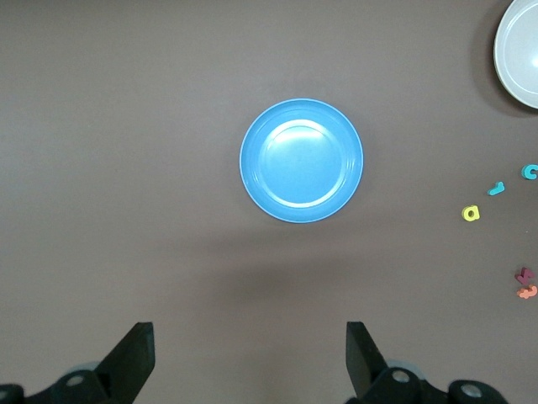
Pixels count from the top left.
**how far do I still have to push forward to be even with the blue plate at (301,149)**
Close to 38.6 centimetres.

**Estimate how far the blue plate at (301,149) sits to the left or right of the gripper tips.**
Close to 5.9 centimetres right.

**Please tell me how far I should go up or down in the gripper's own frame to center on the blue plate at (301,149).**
You'd move 12.2 centimetres up.

